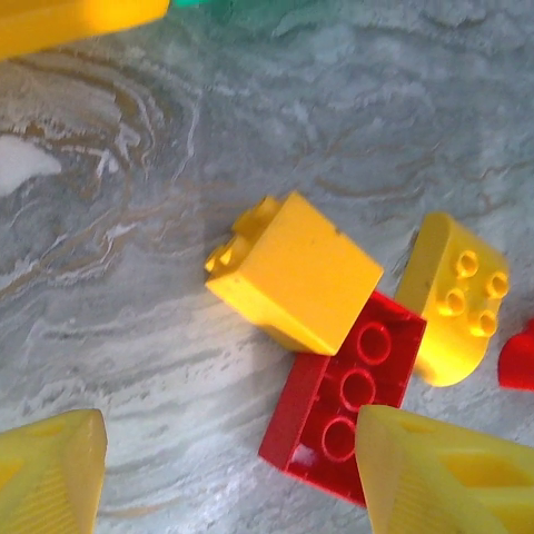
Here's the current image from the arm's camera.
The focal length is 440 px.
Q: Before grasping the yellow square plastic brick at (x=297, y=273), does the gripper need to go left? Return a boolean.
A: False
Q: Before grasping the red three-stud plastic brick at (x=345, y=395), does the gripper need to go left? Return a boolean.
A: False
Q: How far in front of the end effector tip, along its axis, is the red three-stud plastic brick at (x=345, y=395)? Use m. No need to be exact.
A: 0.04 m ahead.
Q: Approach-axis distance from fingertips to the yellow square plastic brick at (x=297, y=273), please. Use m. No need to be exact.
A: Close to 0.04 m.
